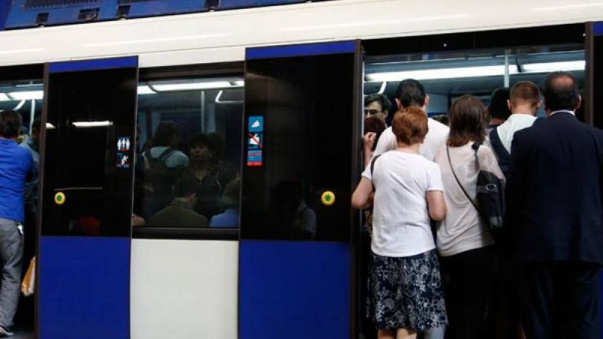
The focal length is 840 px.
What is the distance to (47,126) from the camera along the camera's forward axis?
5896mm

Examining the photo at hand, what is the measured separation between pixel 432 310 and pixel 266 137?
57.7 inches

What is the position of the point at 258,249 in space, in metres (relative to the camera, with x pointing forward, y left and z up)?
(5.18, 0.27, -0.49)

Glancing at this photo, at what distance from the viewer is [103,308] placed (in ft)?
18.3

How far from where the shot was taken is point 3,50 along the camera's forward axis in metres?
6.09

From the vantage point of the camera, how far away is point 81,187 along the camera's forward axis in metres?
5.74

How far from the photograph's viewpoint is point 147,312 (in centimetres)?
548

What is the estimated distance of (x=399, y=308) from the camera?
4.80 m

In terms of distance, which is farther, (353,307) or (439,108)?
(439,108)

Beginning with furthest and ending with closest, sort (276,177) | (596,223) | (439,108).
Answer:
(439,108) > (276,177) > (596,223)

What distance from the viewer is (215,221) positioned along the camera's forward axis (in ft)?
17.7

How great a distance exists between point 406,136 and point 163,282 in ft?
6.02

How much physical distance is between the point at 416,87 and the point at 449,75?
696 millimetres

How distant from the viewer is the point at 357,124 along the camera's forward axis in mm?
5088

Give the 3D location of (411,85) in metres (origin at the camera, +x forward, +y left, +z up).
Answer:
(5.15, -0.66, 0.50)

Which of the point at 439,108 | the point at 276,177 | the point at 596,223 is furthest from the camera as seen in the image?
the point at 439,108

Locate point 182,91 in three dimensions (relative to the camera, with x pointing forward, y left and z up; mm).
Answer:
(5564, 784, 517)

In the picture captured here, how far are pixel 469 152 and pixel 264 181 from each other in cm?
124

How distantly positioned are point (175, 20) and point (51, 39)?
3.34 ft

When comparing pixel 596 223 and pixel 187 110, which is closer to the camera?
pixel 596 223

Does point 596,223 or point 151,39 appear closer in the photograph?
point 596,223

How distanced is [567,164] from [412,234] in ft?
3.00

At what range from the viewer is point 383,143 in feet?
16.7
